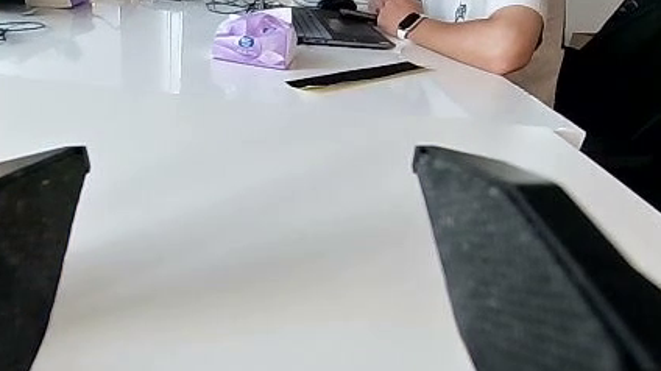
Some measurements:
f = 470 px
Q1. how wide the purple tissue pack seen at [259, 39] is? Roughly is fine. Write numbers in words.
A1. eight centimetres

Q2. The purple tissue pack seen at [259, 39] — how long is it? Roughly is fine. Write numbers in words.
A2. twelve centimetres

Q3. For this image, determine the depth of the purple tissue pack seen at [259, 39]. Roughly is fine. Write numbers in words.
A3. seventy centimetres

